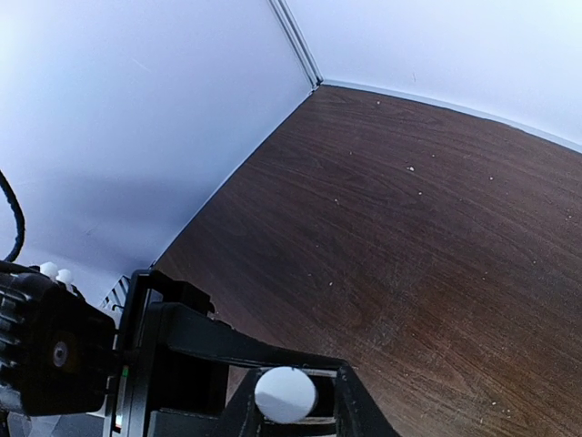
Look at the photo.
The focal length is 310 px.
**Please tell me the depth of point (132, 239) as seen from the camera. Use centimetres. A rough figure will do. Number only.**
63

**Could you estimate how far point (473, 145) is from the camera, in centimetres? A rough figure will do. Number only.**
47

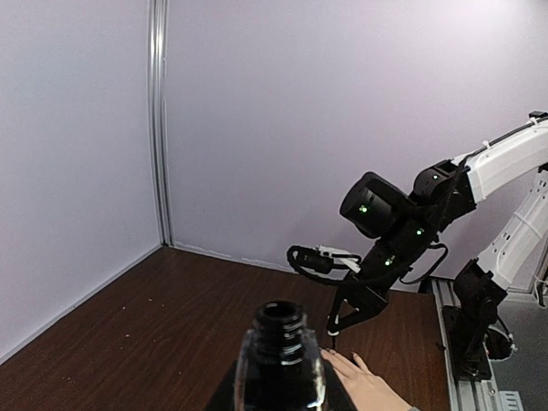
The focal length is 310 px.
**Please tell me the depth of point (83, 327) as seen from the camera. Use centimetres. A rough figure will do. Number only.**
48

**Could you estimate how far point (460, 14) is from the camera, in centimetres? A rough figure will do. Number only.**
47

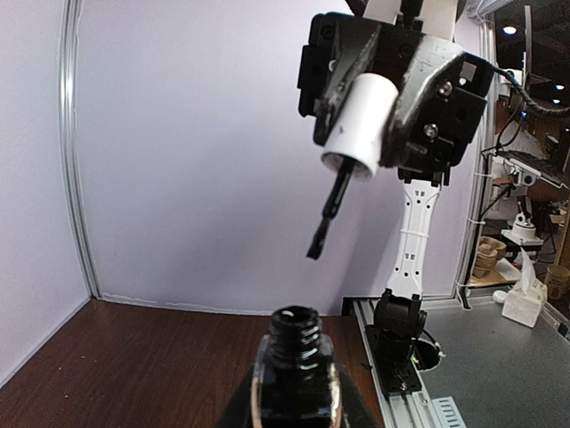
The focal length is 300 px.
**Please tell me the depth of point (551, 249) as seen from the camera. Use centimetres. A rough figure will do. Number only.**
275

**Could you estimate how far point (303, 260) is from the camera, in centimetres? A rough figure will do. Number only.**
70

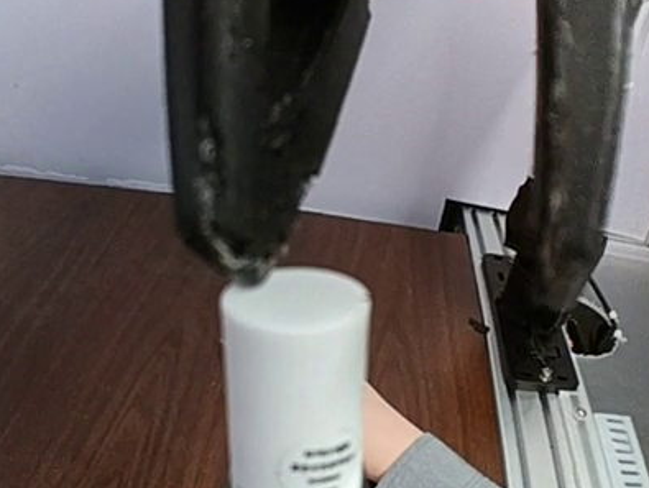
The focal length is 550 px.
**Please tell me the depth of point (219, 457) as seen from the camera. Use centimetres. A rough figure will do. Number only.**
36

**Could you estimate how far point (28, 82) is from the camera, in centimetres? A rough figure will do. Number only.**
66

